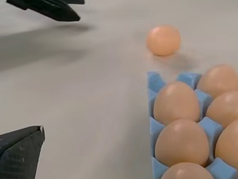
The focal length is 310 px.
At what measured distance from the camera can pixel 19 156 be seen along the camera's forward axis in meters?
0.08

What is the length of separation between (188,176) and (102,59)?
25.5cm

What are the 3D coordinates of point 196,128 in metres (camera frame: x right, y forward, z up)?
(0.061, 0.236, -0.030)

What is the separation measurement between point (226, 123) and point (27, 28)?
34.9 cm

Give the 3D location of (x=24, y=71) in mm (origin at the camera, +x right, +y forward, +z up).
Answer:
(-117, 389, 22)

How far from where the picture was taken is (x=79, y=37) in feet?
1.56

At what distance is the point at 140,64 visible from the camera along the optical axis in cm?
42.2

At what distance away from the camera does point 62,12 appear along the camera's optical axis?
45.1 cm

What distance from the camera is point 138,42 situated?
476mm

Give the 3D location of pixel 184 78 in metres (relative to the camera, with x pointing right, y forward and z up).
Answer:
(0.072, 0.339, 0.012)

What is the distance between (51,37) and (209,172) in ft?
1.10

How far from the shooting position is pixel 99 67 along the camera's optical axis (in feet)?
1.33

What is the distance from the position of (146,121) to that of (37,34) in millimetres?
243

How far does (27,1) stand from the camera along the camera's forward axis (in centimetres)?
43.7

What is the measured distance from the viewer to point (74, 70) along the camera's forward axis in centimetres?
39.7

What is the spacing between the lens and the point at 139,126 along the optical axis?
1.023 feet
